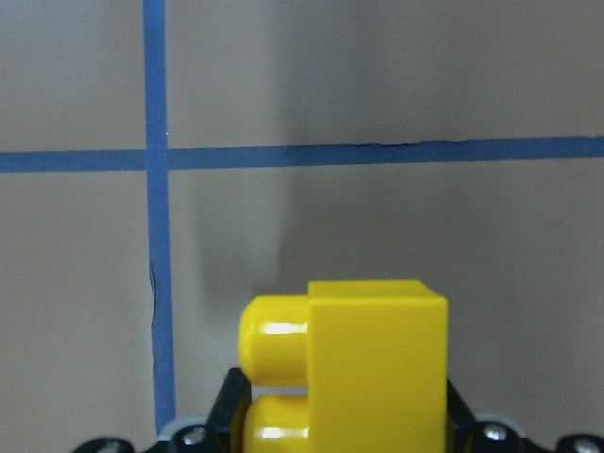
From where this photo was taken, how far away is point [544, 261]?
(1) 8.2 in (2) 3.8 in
(1) 8.2 in
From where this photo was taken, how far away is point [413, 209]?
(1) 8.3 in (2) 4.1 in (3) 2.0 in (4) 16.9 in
(1) 8.3 in
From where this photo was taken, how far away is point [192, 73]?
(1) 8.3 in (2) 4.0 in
(1) 8.3 in
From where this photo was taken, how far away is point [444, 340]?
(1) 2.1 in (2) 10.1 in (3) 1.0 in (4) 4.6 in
(4) 4.6 in
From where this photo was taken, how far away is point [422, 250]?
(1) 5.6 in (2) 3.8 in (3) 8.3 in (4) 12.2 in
(3) 8.3 in
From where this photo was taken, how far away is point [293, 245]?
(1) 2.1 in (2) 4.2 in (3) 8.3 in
(3) 8.3 in
